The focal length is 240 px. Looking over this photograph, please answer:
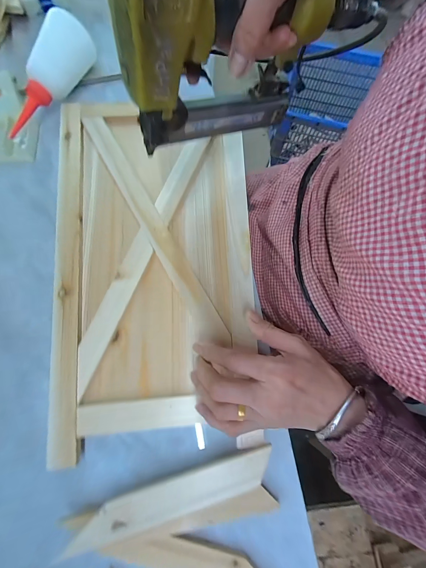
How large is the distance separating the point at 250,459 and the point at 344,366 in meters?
0.145

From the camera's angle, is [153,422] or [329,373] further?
[153,422]

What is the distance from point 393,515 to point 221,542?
0.151m

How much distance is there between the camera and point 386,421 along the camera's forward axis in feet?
0.622

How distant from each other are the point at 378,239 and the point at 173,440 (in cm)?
25.9

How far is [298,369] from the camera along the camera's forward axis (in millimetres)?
196

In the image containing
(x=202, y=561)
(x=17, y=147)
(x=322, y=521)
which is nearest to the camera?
(x=202, y=561)

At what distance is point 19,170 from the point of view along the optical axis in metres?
0.338

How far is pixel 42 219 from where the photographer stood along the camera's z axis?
32.4cm

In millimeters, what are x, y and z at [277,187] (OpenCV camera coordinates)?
(94, -142, 352)

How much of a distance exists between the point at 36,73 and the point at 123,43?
0.275 m

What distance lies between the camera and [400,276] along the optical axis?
0.432ft

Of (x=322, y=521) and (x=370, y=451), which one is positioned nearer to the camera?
(x=370, y=451)

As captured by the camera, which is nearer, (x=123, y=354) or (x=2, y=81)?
(x=123, y=354)

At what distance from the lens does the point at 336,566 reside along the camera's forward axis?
418 millimetres

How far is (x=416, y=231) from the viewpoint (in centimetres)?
12.3

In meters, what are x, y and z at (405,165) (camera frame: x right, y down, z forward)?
(0.102, -0.063, 0.127)

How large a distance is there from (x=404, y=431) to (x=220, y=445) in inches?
6.20

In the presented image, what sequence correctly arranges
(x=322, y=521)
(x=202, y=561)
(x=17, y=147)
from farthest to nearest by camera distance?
1. (x=322, y=521)
2. (x=17, y=147)
3. (x=202, y=561)

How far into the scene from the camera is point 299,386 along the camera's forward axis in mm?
193

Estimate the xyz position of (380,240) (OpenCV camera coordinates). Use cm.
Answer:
(10.0, -2.6, 14.3)

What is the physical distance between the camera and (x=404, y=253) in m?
0.131

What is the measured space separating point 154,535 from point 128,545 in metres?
0.023
